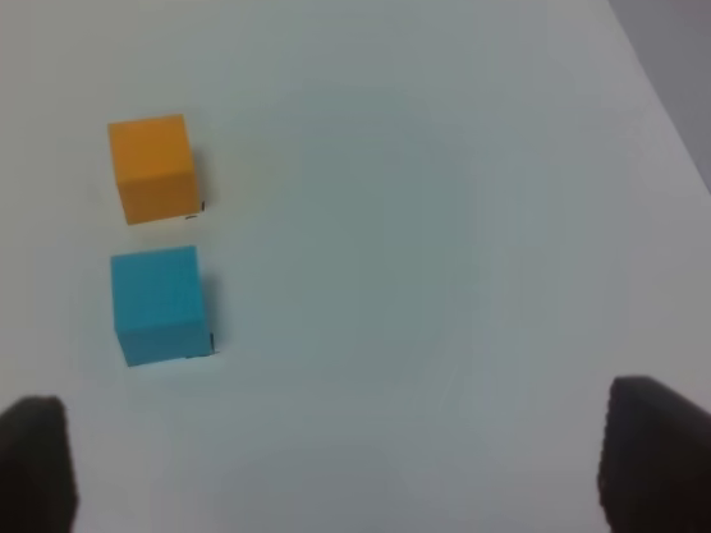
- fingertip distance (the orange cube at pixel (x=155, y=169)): 29.9cm
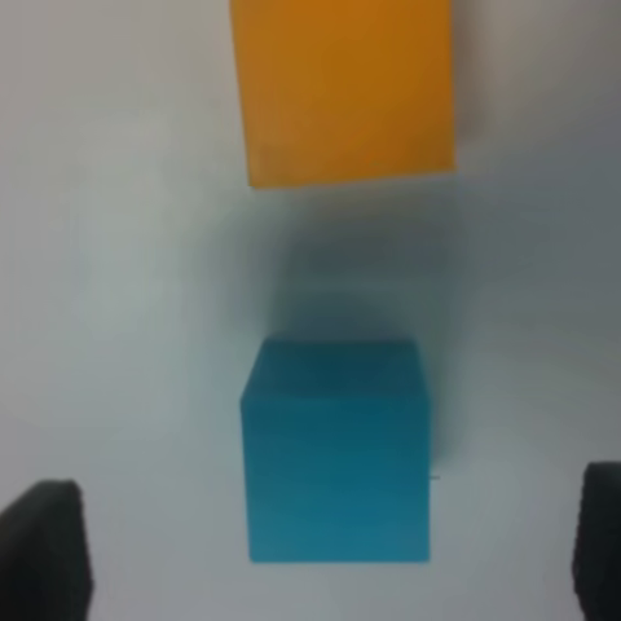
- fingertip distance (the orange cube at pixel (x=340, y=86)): 7.9cm
